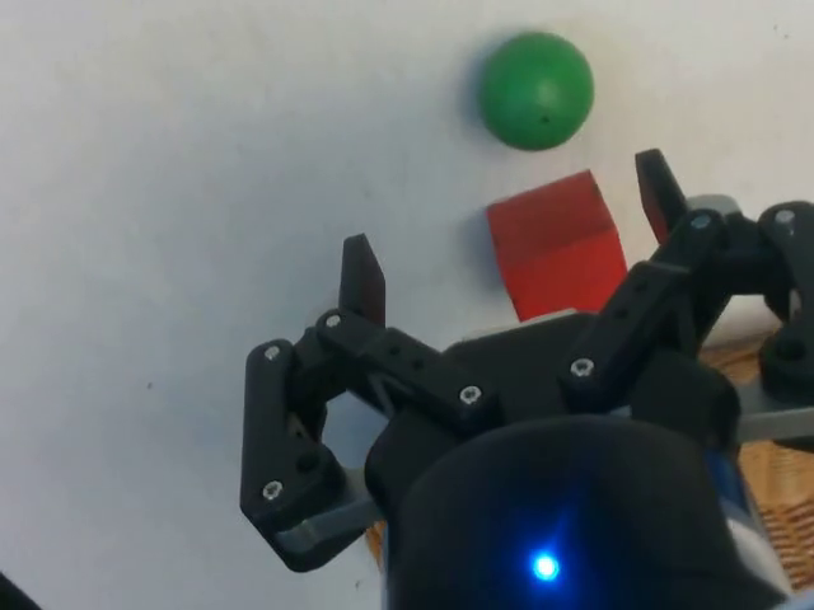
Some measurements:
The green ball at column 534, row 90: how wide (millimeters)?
Roughly 43mm.
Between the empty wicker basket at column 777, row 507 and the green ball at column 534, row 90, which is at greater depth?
The empty wicker basket.
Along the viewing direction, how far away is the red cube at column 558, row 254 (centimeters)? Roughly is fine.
Roughly 32cm.
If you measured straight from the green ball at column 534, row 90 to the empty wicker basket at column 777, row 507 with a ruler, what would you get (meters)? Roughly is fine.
Roughly 0.34m.
